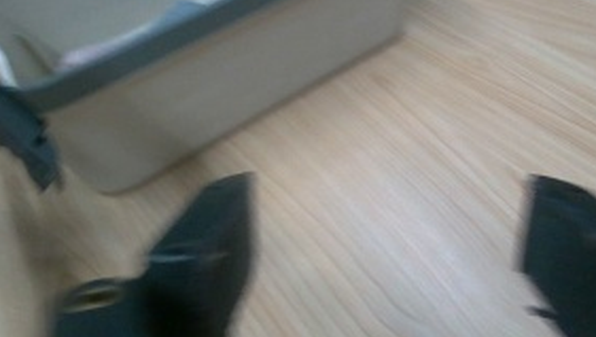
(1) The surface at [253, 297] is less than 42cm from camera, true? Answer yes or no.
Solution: Yes.
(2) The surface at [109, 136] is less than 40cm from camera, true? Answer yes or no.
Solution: Yes.
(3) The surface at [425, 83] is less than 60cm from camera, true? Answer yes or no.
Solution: Yes.
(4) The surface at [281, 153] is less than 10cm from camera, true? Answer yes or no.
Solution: No.
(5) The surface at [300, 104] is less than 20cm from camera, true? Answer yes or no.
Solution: No.
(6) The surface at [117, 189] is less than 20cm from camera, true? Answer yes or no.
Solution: No.
